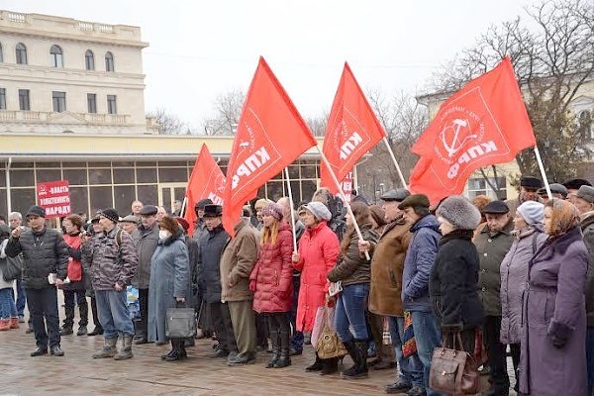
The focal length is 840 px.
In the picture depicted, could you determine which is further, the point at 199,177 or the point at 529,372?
the point at 199,177

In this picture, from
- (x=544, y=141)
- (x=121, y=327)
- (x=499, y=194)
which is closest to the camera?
(x=121, y=327)

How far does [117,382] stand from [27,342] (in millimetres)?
4409

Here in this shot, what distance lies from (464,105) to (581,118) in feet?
98.4

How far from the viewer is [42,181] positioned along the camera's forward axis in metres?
34.2

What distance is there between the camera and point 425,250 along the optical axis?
25.0ft

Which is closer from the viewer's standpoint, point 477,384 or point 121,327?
point 477,384

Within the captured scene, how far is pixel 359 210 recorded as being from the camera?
915cm

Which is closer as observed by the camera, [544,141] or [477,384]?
[477,384]

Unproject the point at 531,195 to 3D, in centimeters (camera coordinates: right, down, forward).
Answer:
(262, -3, 944)

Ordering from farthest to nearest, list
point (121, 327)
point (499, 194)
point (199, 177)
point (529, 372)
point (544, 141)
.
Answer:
1. point (499, 194)
2. point (544, 141)
3. point (199, 177)
4. point (121, 327)
5. point (529, 372)

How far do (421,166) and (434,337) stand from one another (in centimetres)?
262

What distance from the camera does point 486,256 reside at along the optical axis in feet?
26.1

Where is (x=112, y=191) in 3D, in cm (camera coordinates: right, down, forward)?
(-798, -28, 3641)

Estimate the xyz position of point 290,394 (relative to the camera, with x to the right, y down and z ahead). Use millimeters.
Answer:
(-64, 1956, 8383)

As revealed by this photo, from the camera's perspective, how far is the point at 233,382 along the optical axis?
362 inches

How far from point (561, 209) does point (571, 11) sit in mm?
36574

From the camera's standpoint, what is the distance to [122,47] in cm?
7750

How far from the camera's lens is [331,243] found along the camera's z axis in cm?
938

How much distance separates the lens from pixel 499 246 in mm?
7957

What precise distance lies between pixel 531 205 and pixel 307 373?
344 cm

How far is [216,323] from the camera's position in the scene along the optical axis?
11.1 meters

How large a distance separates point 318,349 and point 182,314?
2.13m
